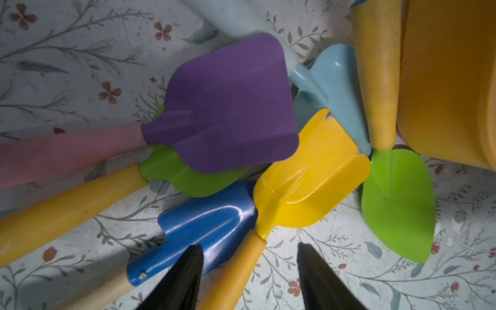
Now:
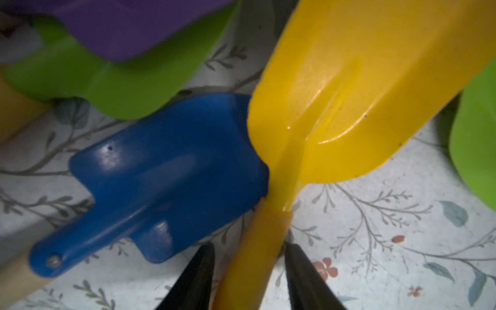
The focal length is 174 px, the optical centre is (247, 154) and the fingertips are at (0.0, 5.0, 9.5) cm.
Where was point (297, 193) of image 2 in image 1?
[271, 229]
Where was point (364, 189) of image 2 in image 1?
[320, 234]
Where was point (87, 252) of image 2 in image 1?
[159, 270]
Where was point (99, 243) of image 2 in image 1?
[166, 265]
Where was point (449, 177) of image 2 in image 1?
[367, 227]
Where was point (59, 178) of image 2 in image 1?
[141, 223]
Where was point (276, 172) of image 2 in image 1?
[261, 215]
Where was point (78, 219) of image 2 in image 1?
[154, 249]
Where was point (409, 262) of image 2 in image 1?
[350, 282]
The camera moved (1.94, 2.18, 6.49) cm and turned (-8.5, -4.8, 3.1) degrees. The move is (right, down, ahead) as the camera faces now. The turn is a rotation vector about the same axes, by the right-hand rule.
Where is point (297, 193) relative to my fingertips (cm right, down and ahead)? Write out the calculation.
Match in image 1: (271, 229)
Lens distortion: small, but non-square pixels can throw off triangulation
Depth ~ 8.1 cm
Right of the camera = (x - centre x) * depth / focal length = (297 - 247) * 8.1 / 174 = 2.3 cm
Down from the camera = (y - centre y) * depth / focal length = (193 - 154) * 8.1 / 174 = 1.8 cm
Offset = (right, down, depth) - fingertips = (2.3, 1.8, 8.1) - (0.0, 5.0, 9.5) = (2.3, -3.2, -1.4) cm
Would the fingertips close on that exact spot? no
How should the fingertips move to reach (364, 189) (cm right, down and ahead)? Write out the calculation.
Match in image 1: (320, 234)
Lens distortion: small
With the camera's turn undone = (320, 234) rotated by (8.5, 4.8, -3.1) degrees = (337, 203)
Shift in x = 337 - 364 = -27 px
Pixels from centre = 337 - 247 = 90 px
Depth = (focal length * move right - pixels from centre * move ahead) / shift = (174 * 1.94 - 90 * 6.49) / (-27) = (337.56 - 584.1) / (-27) = -246.54 / (-27) = 9.1 cm
Right of the camera ~ 6.2 cm
Down from the camera ~ 1.7 cm
Offset = (right, down, depth) - fingertips = (6.2, 1.7, 9.1) - (0.0, 5.0, 9.5) = (6.2, -3.3, -0.4) cm
Would the fingertips close on that exact spot? no
